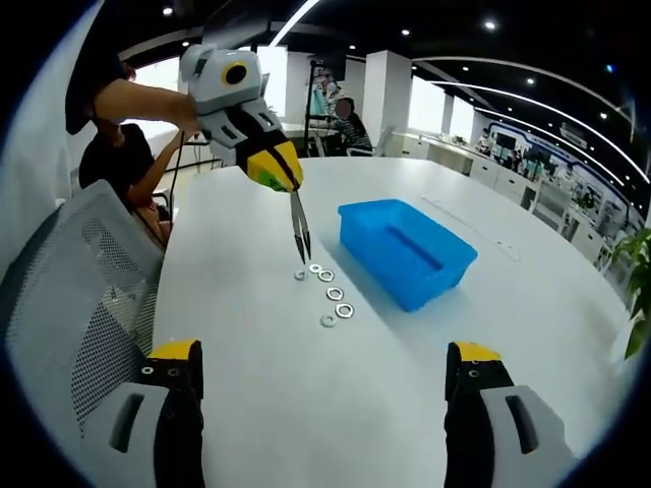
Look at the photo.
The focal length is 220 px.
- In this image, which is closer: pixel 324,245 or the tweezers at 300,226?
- the tweezers at 300,226
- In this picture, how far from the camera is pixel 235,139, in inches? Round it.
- 7 in
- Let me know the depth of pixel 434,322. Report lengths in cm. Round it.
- 20 cm
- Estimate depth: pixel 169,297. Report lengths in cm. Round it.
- 20 cm
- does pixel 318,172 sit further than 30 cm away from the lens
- yes
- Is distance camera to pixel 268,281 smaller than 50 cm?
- yes
